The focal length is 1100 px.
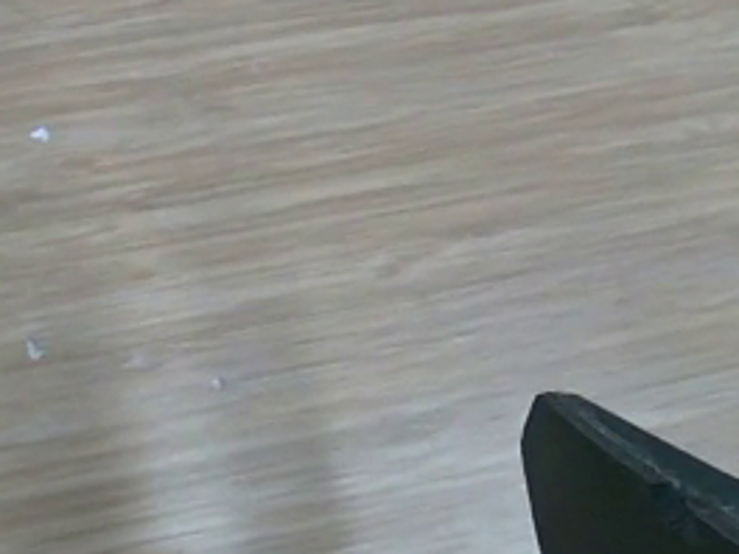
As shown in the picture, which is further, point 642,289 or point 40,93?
point 642,289

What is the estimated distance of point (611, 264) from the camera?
0.297 metres

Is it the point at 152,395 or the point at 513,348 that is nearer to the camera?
the point at 152,395

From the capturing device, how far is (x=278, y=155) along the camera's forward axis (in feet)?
0.928

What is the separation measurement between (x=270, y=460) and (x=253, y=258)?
0.050 m

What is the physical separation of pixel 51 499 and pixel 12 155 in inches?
3.37

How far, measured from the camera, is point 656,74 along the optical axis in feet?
1.029

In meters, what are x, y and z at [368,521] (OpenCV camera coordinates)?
(-0.001, 0.059, 0.267)

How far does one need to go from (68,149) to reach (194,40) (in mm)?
45

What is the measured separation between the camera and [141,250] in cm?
26.9

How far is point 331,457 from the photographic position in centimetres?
26.8

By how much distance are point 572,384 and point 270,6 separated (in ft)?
0.413

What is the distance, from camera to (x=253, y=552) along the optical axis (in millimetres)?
259

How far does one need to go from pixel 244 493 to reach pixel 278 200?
0.244ft

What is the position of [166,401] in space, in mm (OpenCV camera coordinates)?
(-49, 30, 262)

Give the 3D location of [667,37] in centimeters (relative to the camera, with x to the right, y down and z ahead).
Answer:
(8.2, -6.6, 31.7)

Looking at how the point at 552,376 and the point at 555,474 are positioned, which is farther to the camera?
the point at 552,376

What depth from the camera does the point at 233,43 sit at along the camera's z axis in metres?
0.287

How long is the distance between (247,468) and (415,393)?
46 mm

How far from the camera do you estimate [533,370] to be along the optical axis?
28.5 cm

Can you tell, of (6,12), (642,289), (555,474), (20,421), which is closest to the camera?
(555,474)

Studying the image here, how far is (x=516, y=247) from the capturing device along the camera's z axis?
292mm

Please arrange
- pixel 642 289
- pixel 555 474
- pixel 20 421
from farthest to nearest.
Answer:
pixel 642 289, pixel 20 421, pixel 555 474
